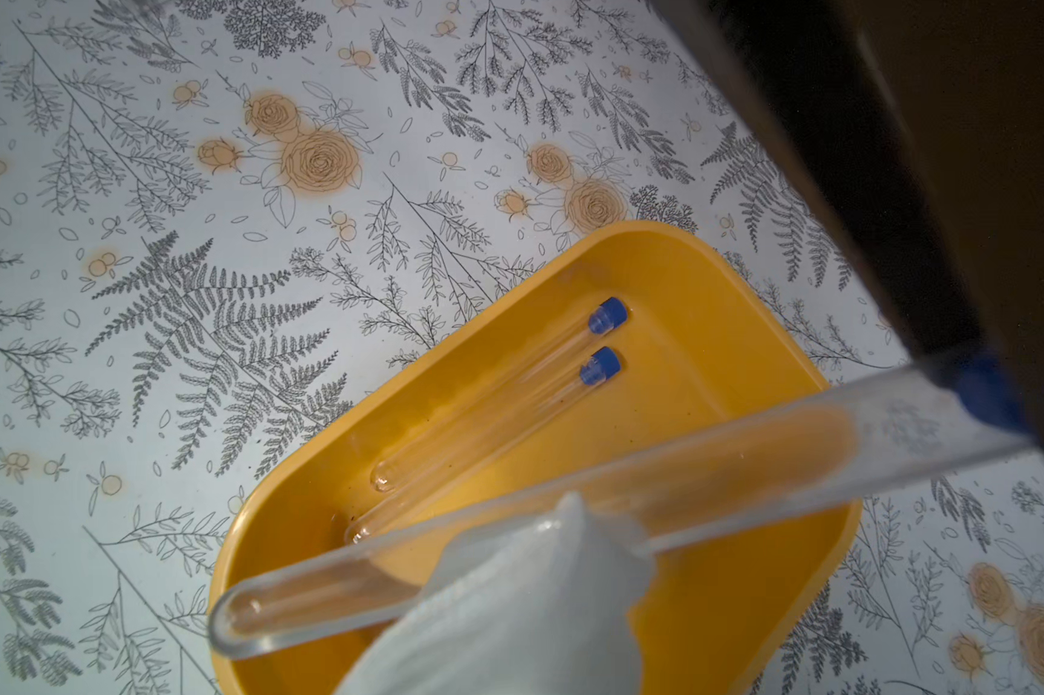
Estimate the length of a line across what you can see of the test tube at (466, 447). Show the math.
Actual span ≈ 16.3 cm
Opposite edges: (346, 531), (610, 349)
Span in the image = √((610 - 346)² + (531 - 349)²) = 321 px
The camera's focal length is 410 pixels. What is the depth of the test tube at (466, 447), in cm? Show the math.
Depth = focal length · actual span / span in the image = 410 · 16.3 / 321 = 20.8 cm
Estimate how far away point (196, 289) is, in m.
0.206
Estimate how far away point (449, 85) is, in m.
0.253
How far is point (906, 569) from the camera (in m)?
0.231
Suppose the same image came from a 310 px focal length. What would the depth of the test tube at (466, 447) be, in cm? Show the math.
Depth = focal length · actual span / span in the image = 310 · 16.3 / 321 = 15.7 cm
